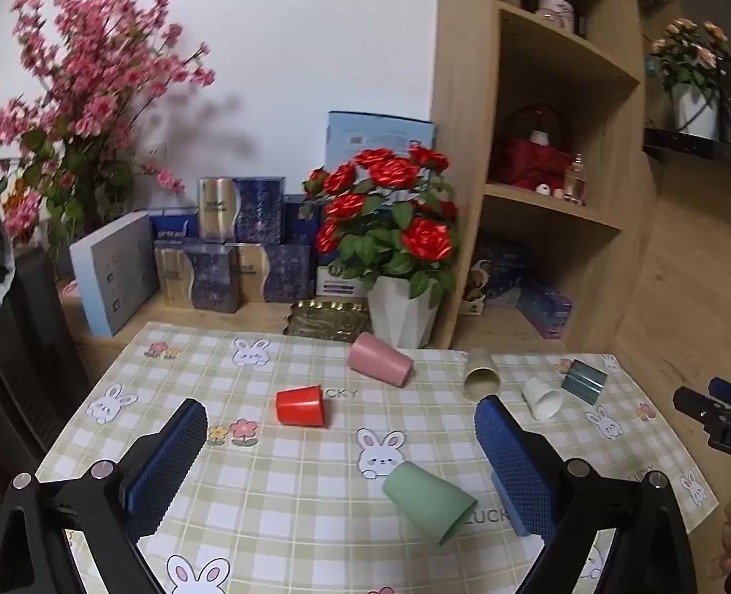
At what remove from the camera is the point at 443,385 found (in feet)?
1.972

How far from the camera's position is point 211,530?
0.288 metres

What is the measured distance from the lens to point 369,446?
45.1cm

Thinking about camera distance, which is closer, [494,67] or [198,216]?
[494,67]

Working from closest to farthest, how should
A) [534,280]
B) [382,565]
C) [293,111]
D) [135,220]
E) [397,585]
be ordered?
[397,585], [382,565], [135,220], [293,111], [534,280]

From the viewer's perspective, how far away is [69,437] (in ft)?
1.080

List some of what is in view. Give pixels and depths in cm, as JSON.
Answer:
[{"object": "pink cup", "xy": [379, 360], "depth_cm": 56.9}, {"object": "red cup", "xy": [301, 406], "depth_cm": 44.5}, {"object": "green cup", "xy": [429, 500], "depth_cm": 31.6}]

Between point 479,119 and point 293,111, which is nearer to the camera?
point 479,119

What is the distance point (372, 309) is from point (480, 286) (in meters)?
0.361

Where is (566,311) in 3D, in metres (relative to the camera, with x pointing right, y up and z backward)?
(0.565, -0.038, -0.814)

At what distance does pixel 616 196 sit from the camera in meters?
0.626

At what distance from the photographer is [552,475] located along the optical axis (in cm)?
6.7

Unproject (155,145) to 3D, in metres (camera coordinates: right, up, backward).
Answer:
(-0.626, 0.466, -0.786)

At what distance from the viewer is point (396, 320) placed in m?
0.663

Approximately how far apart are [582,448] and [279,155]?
3.260 ft

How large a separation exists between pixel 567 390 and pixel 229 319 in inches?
31.60

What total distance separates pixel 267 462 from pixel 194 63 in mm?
879

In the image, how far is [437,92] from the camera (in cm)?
75.3
